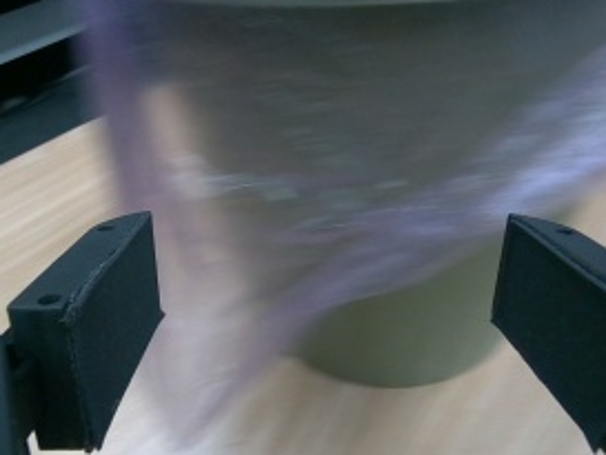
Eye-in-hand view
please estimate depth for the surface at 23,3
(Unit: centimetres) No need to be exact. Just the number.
180
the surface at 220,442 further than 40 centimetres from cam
Nope.
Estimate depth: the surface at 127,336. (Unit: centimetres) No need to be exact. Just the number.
9
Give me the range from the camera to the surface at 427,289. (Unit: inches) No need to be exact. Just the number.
7
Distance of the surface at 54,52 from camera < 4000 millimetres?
Yep.
